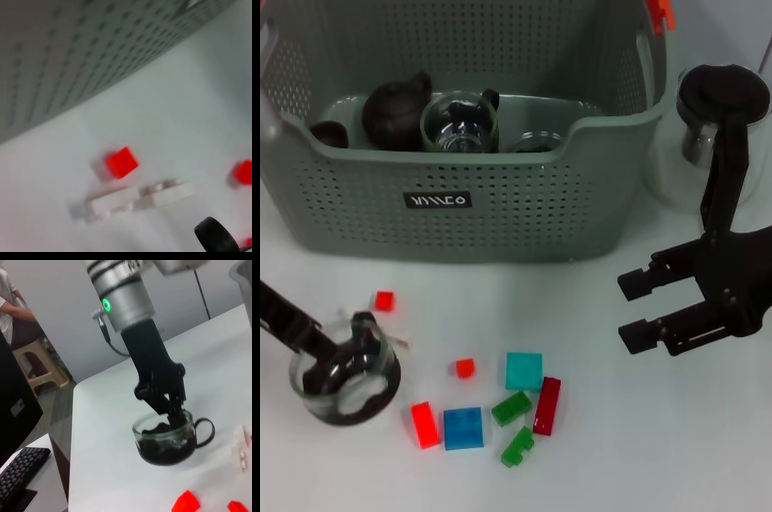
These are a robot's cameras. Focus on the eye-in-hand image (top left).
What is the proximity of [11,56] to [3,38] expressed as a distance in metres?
0.01

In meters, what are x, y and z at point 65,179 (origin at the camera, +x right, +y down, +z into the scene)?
(-0.040, 0.035, 0.228)

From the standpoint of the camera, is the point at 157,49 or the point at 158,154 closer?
the point at 157,49

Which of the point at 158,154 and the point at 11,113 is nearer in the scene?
the point at 11,113

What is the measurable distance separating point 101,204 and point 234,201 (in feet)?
0.36

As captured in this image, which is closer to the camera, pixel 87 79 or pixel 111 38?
pixel 111 38

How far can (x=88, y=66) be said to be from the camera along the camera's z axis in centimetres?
15.9

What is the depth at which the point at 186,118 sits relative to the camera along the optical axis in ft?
0.88

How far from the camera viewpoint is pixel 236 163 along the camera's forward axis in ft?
0.90

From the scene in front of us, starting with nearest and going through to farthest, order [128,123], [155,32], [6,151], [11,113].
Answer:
[11,113] < [155,32] < [6,151] < [128,123]

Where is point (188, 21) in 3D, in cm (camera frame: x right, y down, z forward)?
(3.7, -6.2, 20.6)

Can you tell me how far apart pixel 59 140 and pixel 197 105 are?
0.11 metres

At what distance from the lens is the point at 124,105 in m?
0.25

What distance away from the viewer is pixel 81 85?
0.606ft

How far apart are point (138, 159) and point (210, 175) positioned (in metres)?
0.06

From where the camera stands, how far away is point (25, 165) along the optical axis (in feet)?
0.73

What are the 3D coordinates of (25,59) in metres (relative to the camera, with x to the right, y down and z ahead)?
(-0.032, -0.021, 0.111)

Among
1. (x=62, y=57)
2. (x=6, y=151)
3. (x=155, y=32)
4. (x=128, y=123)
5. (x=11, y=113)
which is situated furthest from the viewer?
(x=128, y=123)

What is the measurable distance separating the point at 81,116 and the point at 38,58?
12.5 cm

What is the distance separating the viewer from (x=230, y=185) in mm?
269

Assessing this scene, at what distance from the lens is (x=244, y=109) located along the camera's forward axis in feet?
0.95

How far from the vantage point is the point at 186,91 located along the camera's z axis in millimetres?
275

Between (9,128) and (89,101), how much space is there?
7.5cm
